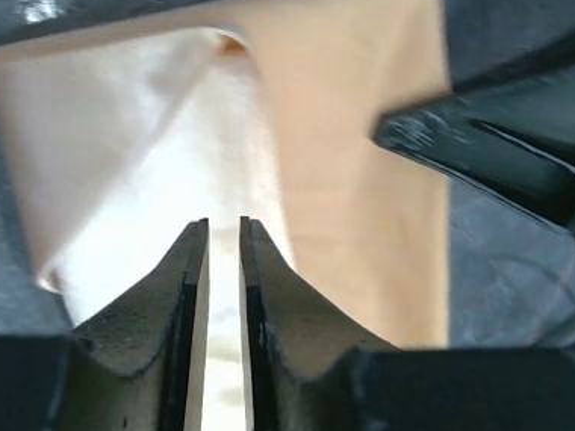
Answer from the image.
The camera sees the point at 462,8 at a depth of 26.9 cm.
The camera sees the point at 566,366 at a depth of 3.7 cm.
The camera sees the point at 324,49 at a depth of 21.7 cm.
